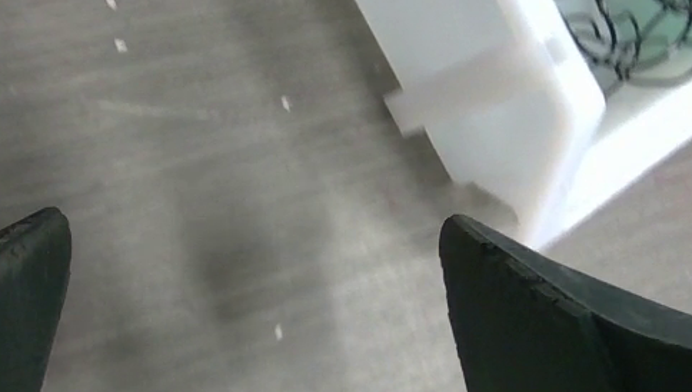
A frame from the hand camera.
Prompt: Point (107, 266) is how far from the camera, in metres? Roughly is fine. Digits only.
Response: 0.18

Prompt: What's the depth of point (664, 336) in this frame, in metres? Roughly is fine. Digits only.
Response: 0.08

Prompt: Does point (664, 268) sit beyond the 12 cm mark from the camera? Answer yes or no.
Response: Yes.

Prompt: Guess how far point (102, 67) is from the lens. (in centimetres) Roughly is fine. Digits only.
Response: 18

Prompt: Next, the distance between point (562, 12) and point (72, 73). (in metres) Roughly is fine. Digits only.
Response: 0.18

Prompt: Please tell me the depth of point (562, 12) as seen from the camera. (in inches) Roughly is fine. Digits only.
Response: 10

